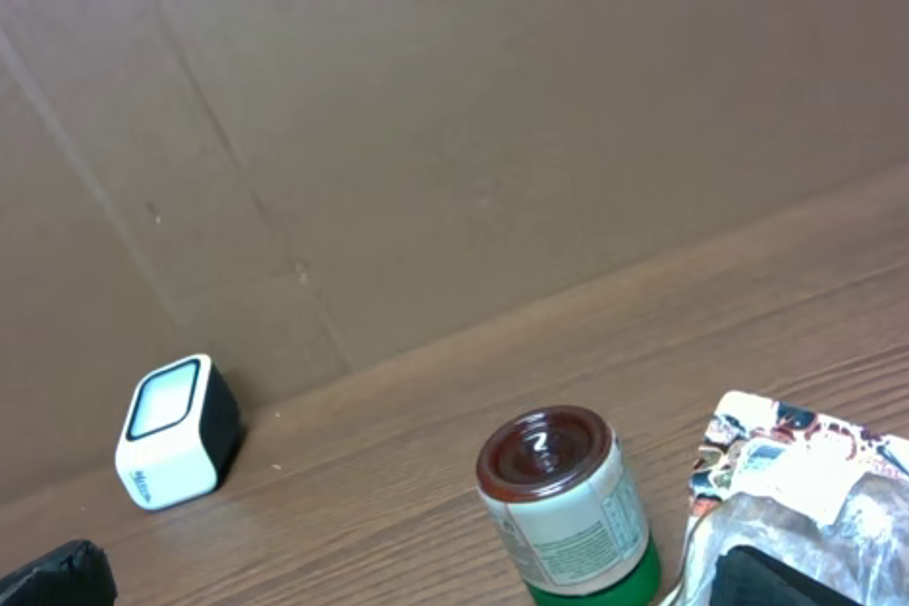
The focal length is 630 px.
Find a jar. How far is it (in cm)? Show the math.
Position in the image: (558, 491)
Endpoints: (504, 542), (636, 493)
Size in pixels = sqrt((636 - 504)^2 + (542 - 493)^2) = 141 px
Physical size: about 6.0 cm
Depth = focal length * physical size / size in pixels = 630 * 6.0 / 141 = 26.8 cm
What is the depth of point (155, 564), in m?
0.49
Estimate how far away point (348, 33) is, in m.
0.52
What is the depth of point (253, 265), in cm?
61.3
